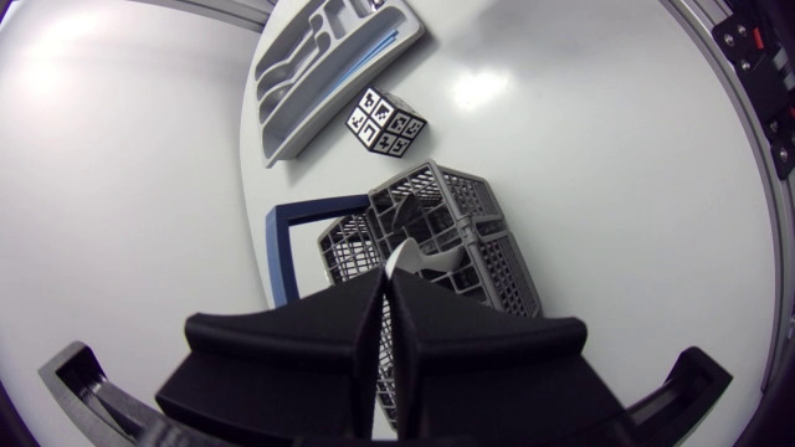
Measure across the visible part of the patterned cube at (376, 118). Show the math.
Actual size ≈ 8.0 cm
Edge pixels: (357, 104), (410, 143)
Apparent size = sqrt((410 - 357)^2 + (143 - 104)^2) = 66 px
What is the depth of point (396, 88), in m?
0.365
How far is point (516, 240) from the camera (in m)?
0.265
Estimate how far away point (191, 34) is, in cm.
72.2
